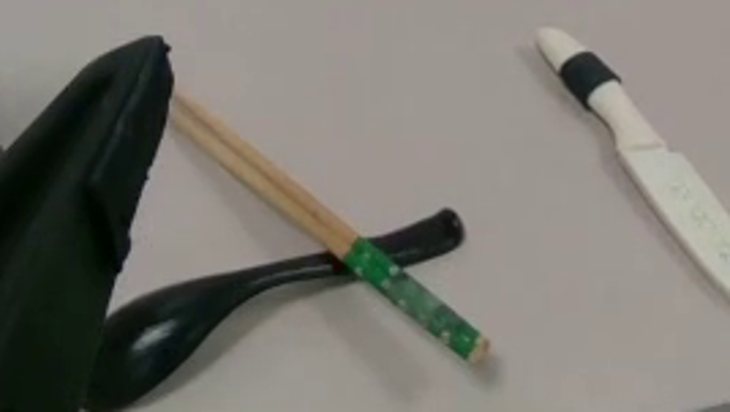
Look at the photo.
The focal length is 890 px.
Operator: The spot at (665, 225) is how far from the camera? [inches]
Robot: Depth: 14.7in.
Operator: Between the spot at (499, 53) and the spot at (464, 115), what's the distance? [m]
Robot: roughly 0.055m
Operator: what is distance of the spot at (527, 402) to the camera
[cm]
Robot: It's 33.0cm away.
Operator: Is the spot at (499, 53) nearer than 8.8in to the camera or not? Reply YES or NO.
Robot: NO
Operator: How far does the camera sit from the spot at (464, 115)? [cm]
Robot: Roughly 43.8cm.
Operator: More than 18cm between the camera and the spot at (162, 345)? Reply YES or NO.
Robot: YES
